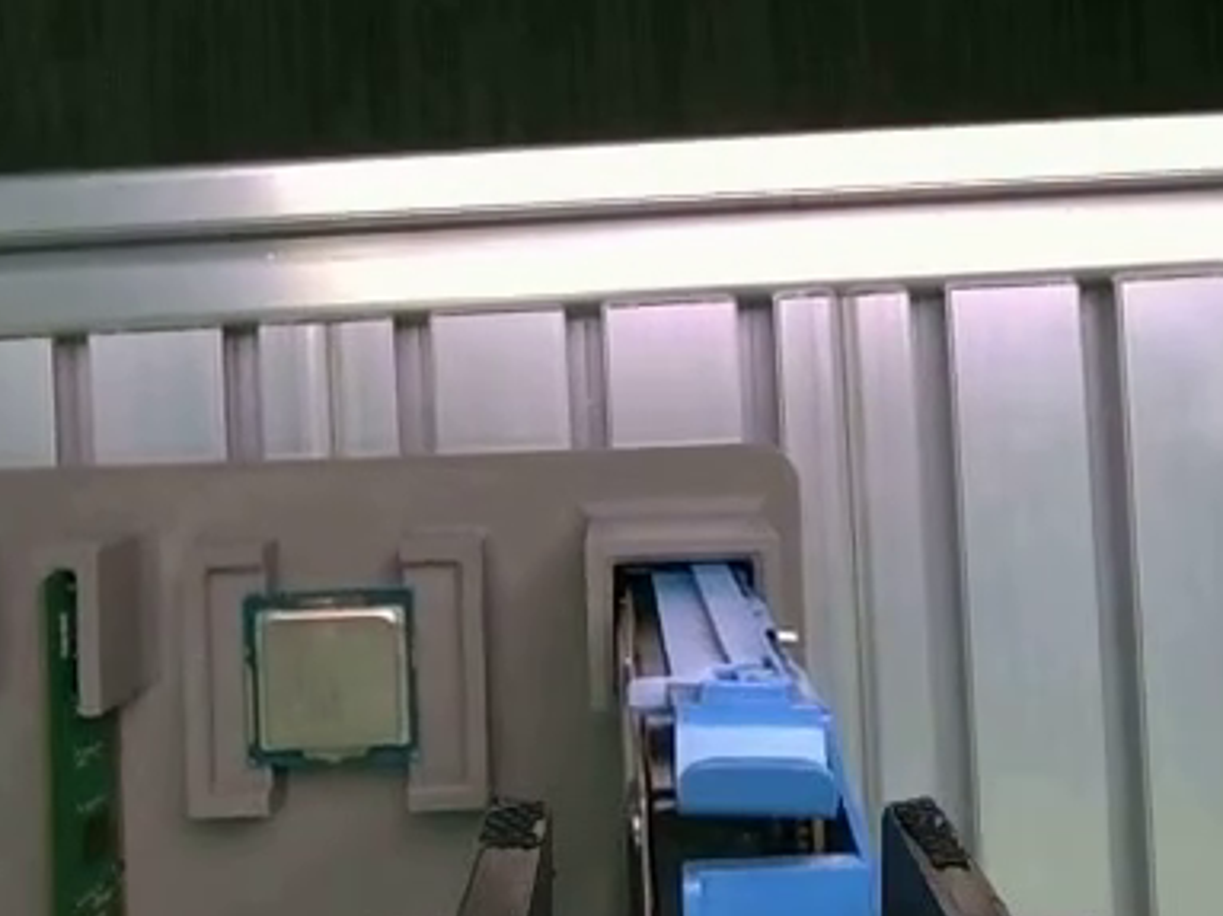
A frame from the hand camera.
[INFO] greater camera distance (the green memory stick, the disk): the green memory stick
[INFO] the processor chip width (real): 35 mm
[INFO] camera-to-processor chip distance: 269 mm
